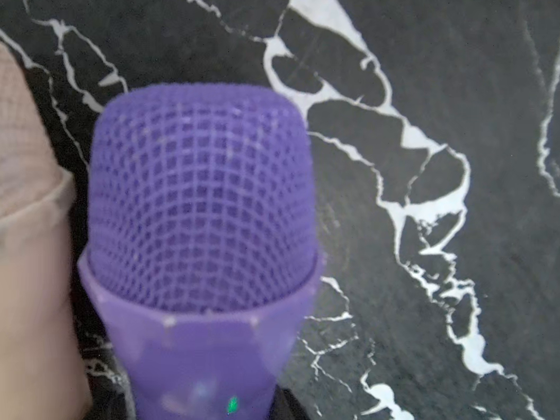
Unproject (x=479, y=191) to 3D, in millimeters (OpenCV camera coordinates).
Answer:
(54, -5, 117)

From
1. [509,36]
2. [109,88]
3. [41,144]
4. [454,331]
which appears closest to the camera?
[41,144]

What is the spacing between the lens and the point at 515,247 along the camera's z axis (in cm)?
12.7

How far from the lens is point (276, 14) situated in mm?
87

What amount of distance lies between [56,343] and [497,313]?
13.3 cm

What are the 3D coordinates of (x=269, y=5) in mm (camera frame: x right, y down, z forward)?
(-3, -45, 86)

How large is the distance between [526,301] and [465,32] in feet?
0.272

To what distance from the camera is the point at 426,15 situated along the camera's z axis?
97 millimetres

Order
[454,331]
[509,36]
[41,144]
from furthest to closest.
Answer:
[454,331] → [509,36] → [41,144]

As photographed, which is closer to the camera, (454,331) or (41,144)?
(41,144)

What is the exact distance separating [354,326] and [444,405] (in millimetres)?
49

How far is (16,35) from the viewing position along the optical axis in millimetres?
71

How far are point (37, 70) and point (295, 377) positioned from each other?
0.115 m

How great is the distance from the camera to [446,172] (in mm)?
113

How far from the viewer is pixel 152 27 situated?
0.261ft

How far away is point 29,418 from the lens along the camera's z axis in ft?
0.215

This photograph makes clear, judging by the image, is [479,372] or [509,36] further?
[479,372]

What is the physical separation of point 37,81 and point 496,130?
0.121 meters

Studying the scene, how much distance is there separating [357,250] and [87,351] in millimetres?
88

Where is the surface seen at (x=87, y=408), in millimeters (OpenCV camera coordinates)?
(-49, 47, 82)

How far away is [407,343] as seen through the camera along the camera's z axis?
0.427 ft

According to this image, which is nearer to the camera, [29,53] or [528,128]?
[29,53]

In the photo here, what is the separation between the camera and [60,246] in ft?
0.212
